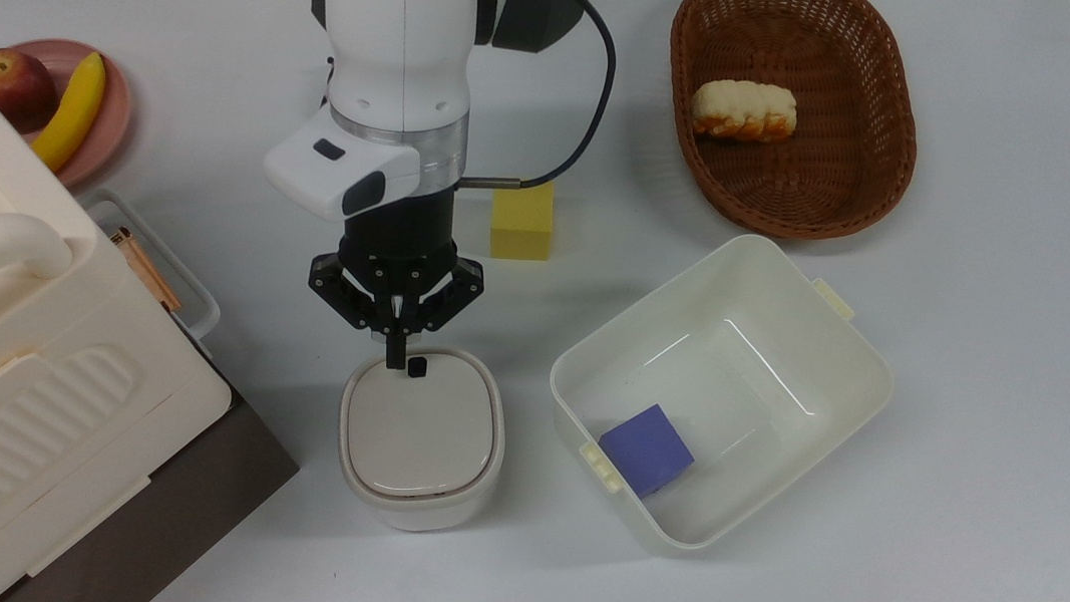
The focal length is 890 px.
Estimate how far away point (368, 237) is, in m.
0.590
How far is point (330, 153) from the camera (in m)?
0.533
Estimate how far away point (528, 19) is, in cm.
58.3
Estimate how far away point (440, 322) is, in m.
0.668
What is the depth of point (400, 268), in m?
0.634
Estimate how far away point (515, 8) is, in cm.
57.6
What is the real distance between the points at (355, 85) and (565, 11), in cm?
15.5
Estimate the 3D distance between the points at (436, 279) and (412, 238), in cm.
6.2
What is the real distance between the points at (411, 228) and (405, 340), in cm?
13.0
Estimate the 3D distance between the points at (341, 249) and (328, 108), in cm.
10.9
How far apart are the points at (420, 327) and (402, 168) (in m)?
0.172
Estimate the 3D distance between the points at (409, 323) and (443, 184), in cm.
14.0
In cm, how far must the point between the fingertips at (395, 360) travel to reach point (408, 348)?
2.3
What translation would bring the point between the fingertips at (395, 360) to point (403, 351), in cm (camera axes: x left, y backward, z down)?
-0.9, 2.1, -0.9
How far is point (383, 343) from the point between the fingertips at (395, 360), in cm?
2.7
